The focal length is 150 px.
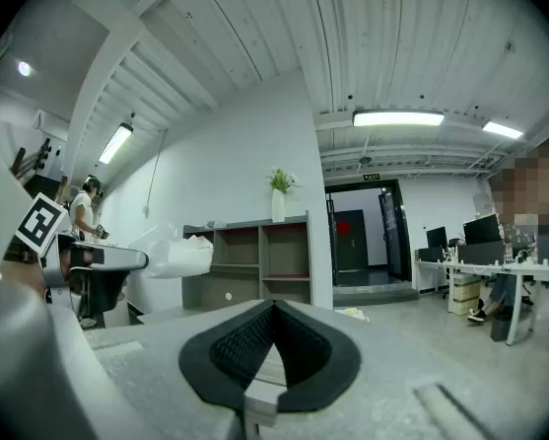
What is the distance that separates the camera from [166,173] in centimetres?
147.0

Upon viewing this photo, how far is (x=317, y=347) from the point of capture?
0.058 metres

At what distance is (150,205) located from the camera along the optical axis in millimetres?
1468

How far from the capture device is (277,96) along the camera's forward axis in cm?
113.7

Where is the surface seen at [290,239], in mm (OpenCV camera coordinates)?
(89, 109, 832)

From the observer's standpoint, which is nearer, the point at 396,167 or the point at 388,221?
the point at 396,167

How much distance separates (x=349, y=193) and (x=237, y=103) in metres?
3.597

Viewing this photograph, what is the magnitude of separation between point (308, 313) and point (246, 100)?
1748mm

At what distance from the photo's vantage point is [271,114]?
3.605 feet

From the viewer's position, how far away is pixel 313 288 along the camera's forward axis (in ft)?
2.157

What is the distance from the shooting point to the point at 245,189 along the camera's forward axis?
1.013 metres

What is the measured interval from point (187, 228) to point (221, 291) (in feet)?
1.645

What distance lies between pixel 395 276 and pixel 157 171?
4861 mm

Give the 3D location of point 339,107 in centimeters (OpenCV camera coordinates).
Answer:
(82.6, -147.9, 159.6)

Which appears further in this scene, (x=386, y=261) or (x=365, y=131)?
(x=386, y=261)

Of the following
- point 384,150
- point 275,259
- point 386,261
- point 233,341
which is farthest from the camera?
point 386,261

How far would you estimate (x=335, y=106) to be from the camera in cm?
159.2

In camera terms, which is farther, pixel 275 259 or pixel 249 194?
pixel 249 194

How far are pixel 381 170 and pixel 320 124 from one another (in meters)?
2.038

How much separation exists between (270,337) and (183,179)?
5.147ft

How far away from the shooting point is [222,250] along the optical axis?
2.999 ft

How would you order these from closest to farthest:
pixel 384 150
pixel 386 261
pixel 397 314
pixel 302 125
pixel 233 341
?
pixel 233 341, pixel 302 125, pixel 397 314, pixel 384 150, pixel 386 261

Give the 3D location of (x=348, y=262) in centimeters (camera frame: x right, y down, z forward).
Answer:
(195.2, 112.1, 357.8)
